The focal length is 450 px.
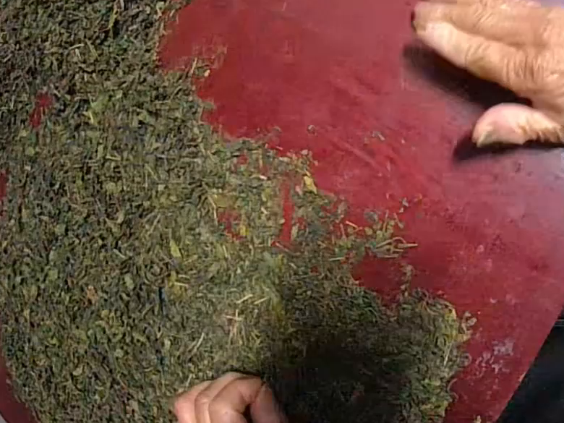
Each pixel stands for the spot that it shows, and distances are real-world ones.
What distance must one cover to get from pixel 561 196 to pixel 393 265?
0.371 feet

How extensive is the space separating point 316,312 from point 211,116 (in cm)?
15.2

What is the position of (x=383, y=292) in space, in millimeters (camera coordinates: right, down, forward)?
(63, 52, 275)

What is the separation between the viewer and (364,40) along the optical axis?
0.888 feet

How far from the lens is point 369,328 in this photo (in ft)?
0.908

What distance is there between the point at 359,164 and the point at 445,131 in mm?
57

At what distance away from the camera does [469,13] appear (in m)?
0.211

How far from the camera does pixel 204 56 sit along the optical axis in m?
0.319

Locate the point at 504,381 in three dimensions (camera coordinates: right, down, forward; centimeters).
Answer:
(13.4, 11.5, 24.9)

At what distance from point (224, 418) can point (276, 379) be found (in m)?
0.067

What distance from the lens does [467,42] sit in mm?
208

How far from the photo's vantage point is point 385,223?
0.892 feet

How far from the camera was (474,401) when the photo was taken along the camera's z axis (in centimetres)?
25.8

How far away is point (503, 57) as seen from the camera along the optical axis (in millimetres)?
197

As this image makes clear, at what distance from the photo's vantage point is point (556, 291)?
23.3 cm

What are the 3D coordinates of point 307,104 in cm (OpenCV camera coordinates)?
(1.5, -6.9, 28.7)
